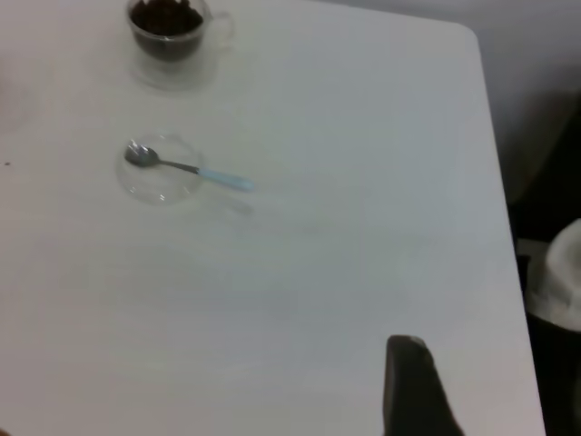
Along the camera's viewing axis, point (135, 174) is fifty-six centimetres out.
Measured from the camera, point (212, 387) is forty-six centimetres away.
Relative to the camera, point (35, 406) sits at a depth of forty-three centimetres.
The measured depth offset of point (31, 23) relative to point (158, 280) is fifteen centimetres.
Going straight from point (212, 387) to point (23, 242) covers twenty-two centimetres.
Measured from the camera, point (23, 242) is fifty centimetres away.
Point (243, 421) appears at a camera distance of forty-five centimetres.
